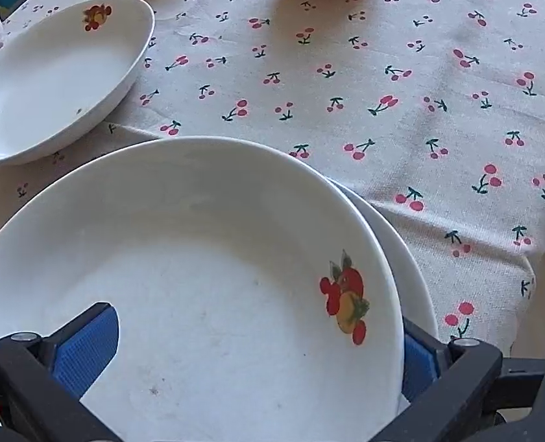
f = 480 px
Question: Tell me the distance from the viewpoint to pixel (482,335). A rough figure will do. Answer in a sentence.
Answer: Pixel (482,335) sits about 18cm away.

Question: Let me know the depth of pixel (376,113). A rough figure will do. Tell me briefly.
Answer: About 26cm.

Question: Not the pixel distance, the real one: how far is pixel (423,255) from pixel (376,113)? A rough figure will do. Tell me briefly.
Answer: approx 9cm

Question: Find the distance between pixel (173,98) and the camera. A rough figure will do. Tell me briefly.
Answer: About 30cm.

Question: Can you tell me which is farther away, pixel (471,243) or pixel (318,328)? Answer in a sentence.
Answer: Pixel (471,243) is deeper.

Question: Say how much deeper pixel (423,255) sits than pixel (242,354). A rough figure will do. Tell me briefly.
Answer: Something like 5cm.

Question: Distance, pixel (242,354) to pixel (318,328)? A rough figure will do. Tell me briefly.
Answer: About 3cm apart.

